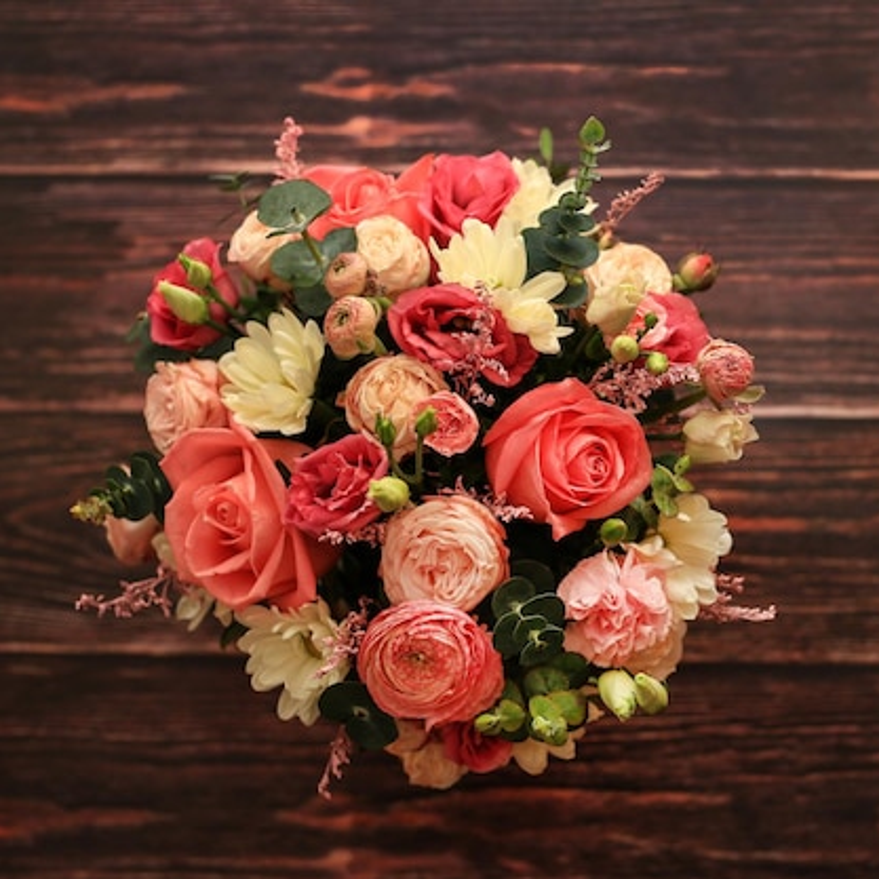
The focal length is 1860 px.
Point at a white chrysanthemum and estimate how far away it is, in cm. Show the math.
Pixel: (504, 281)
Edges: (456, 235), (565, 336)
Apparent size = sqrt((565 - 456)^2 + (336 - 235)^2) = 149 px
Actual size ≈ 6.0 cm
Depth = focal length * actual size / apparent size = 1860 * 6.0 / 149 = 74.9 cm
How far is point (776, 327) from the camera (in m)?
0.984
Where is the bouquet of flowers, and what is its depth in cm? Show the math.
Pixel: (433, 454)
Edges: (161, 270), (762, 618)
Apparent size = sqrt((762 - 161)^2 + (618 - 270)^2) = 694 px
Actual size ≈ 28.0 cm
Depth = focal length * actual size / apparent size = 1860 * 28.0 / 694 = 75.0 cm
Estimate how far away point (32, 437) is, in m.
0.971
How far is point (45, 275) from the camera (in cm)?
97.8
